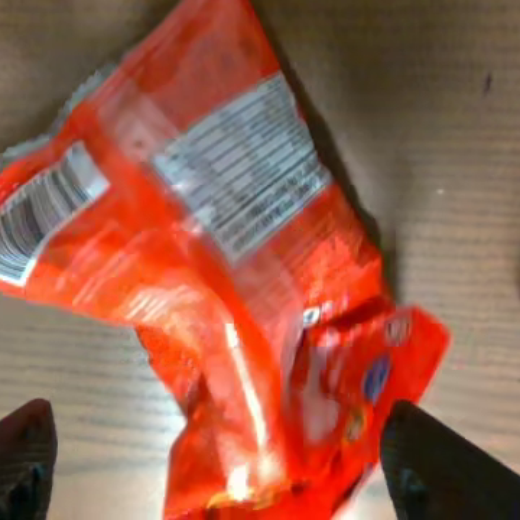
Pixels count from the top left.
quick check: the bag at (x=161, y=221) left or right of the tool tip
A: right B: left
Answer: B
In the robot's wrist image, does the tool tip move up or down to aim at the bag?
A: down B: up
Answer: B
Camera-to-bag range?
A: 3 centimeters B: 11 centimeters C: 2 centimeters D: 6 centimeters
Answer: B
